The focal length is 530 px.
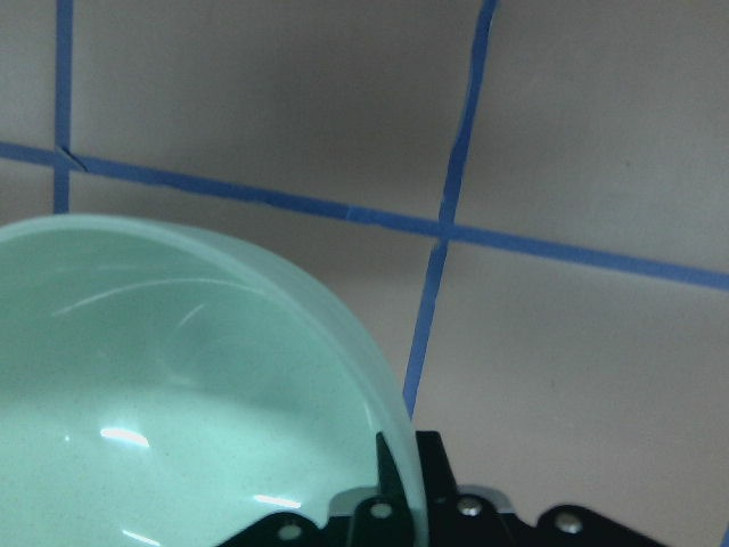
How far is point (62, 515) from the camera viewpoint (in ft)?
0.534

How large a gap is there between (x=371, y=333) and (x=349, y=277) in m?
0.039

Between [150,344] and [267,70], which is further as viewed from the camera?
[267,70]

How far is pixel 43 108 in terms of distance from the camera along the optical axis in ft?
1.042

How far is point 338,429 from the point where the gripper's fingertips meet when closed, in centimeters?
2.4

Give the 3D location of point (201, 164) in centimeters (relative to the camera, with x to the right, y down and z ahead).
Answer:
(-10.1, -6.7, 32.1)

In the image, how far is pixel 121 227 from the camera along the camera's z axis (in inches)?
6.26

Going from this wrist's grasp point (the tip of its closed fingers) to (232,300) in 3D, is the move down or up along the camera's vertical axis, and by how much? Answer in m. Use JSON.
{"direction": "up", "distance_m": 0.049}

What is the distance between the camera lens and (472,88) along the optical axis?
30.2cm

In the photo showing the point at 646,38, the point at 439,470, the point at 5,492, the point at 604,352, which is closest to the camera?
the point at 439,470

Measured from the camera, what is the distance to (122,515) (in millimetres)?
168

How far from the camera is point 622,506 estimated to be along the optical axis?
358 millimetres

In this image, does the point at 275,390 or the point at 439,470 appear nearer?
the point at 439,470

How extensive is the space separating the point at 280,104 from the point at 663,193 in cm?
23.0

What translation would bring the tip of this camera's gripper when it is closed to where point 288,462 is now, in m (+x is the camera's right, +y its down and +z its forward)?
(-0.038, 0.003, 0.012)

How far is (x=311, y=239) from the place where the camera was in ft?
1.074

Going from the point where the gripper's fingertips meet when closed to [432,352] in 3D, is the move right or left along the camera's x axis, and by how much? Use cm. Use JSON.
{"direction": "right", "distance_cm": 2.9}

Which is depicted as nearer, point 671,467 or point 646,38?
point 646,38

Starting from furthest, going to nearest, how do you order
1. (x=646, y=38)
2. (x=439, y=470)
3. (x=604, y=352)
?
(x=604, y=352) → (x=646, y=38) → (x=439, y=470)

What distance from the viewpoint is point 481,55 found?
29.8 centimetres

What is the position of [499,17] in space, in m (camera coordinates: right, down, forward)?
(0.073, -0.143, 0.293)

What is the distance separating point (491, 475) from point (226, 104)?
294 millimetres

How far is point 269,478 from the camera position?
173mm

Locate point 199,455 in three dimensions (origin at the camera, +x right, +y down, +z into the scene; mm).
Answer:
(-55, 59, 175)

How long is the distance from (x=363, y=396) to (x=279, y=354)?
3.9cm

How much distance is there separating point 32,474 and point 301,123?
8.76 inches

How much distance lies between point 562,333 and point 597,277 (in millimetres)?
41
